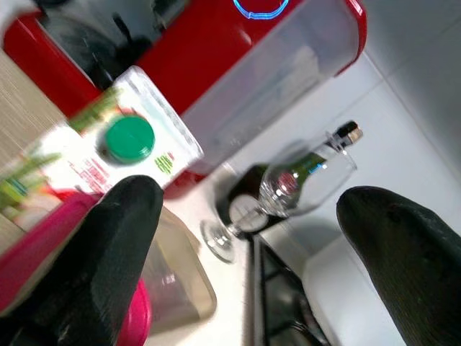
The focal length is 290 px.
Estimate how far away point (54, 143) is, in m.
0.163
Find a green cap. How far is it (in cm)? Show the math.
Pixel: (130, 139)
Opposite edges: (104, 139), (154, 139)
Size in the image = 154 − 104 = 50 px
Actual size ≈ 2.7 cm
Distance from the camera = focal length × actual size / size in the image = 290 × 2.7 / 50 = 15.7 cm
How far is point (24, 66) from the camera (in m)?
0.272
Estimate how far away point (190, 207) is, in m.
0.393
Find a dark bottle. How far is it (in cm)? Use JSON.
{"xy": [241, 205], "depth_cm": 42.2}
